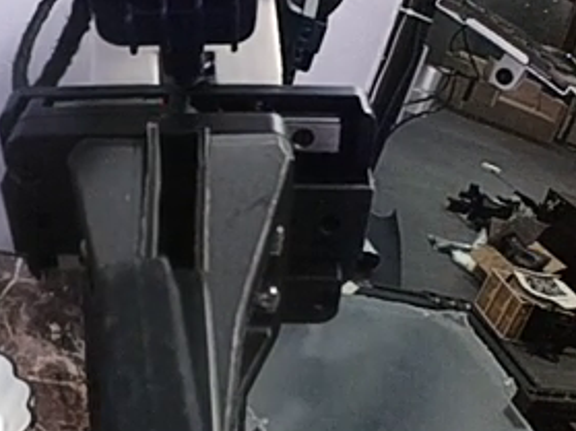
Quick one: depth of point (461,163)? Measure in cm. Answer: 538.0 centimeters
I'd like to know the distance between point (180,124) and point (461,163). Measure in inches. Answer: 212.5 inches
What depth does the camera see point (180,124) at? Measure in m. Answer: 0.172 meters
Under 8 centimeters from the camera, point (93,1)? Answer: no
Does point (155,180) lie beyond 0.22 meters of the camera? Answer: no
